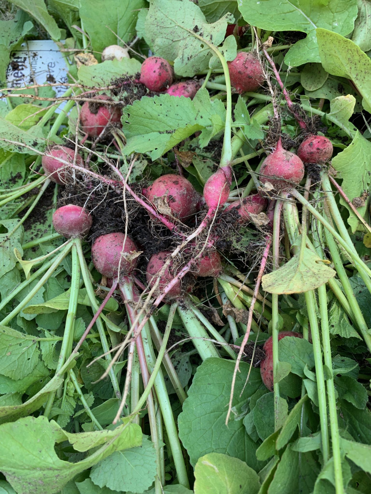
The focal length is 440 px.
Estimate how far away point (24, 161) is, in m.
0.402
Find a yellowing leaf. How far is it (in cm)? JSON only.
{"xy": [298, 274], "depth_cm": 25.0}
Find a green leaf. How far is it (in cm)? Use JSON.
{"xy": [214, 410], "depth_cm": 28.0}
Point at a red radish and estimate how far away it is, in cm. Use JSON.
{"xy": [269, 358], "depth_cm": 28.2}
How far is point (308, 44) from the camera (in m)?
0.330
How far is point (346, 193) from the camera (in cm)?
31.4
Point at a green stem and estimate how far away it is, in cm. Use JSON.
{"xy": [68, 324], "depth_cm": 30.7}
